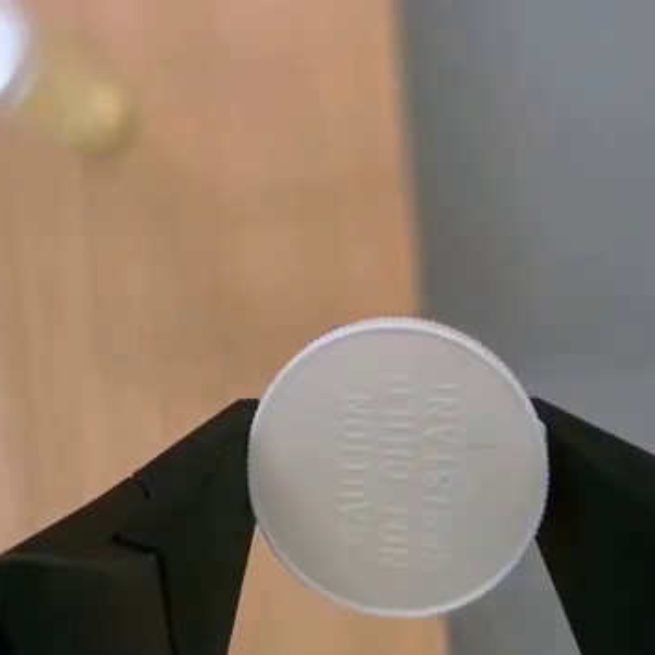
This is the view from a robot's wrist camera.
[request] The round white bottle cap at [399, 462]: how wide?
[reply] 44 millimetres
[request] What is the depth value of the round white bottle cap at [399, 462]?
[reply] 90 millimetres
